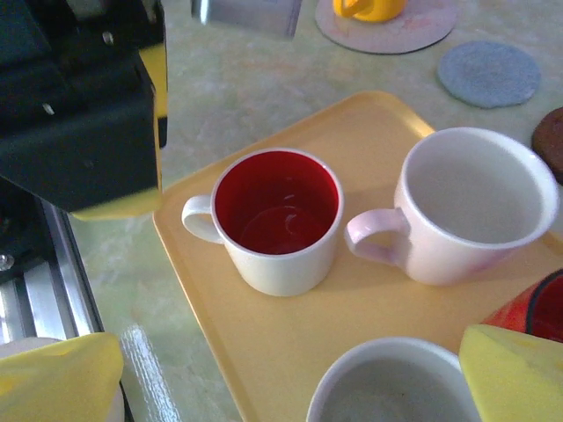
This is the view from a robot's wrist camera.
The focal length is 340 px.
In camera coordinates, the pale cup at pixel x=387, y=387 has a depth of 8 inches.
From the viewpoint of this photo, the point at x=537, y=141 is 13 inches away.
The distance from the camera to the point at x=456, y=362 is 6 inches.
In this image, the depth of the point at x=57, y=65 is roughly 4 inches.
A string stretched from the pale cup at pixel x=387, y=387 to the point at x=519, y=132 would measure 11 inches.
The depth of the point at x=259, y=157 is 10 inches.
